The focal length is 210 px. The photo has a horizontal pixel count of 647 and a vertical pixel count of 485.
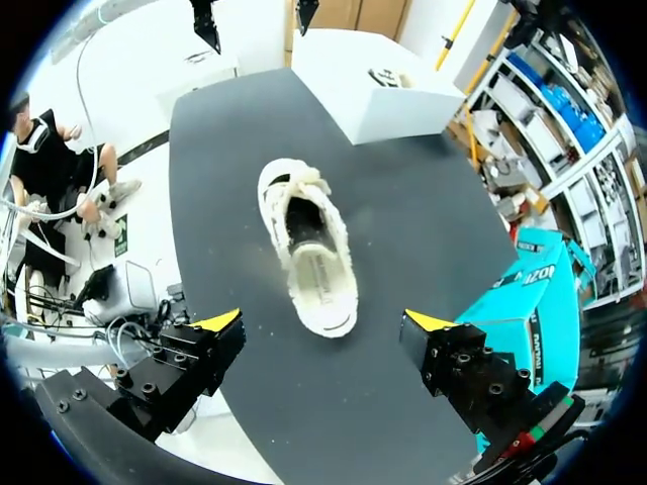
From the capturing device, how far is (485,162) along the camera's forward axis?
124.4 centimetres

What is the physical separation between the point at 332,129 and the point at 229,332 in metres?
0.42

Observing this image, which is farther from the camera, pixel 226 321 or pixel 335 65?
pixel 335 65

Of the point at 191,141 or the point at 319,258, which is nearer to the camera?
the point at 319,258

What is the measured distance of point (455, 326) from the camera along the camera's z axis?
0.239ft

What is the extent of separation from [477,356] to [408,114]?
43.2 cm

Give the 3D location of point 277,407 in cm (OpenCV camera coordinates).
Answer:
(-6.4, 23.7, 22.6)

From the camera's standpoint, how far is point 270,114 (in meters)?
0.40

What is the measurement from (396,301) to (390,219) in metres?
0.14

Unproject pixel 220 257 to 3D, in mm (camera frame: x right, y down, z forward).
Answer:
(-151, 27, 289)

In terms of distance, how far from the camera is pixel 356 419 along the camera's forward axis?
23.0cm

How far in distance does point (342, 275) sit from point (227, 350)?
185 millimetres

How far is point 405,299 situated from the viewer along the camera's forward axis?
305mm

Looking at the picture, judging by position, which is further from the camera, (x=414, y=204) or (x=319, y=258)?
(x=414, y=204)

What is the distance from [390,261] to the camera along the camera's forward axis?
323 mm

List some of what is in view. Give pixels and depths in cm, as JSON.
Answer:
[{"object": "white shoebox", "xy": [374, 101], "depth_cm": 29.2}, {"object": "shoe", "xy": [308, 253], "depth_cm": 23.5}]

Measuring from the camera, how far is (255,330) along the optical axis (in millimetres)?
262

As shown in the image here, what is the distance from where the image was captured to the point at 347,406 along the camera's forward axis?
23.8 centimetres
